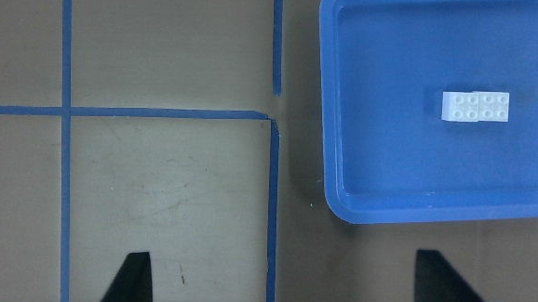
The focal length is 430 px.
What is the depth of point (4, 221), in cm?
50.2
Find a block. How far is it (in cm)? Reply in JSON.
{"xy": [494, 103], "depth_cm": 47.1}
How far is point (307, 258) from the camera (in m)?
0.500
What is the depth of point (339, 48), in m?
0.489
